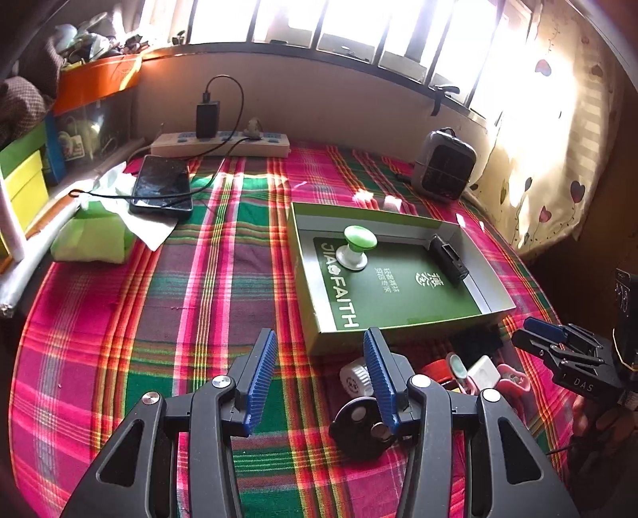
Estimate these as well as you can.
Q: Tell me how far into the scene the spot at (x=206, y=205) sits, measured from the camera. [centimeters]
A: 26.6 centimetres.
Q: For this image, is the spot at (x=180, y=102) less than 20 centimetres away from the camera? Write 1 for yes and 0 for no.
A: 0
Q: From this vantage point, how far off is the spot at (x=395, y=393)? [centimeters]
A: 7.1 centimetres.
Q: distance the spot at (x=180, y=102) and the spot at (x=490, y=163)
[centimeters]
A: 80.2 centimetres.
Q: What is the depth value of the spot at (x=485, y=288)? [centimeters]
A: 26.4 centimetres.
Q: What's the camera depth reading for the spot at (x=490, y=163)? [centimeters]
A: 51.6 centimetres.
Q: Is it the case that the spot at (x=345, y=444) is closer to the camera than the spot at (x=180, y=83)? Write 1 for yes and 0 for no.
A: 1
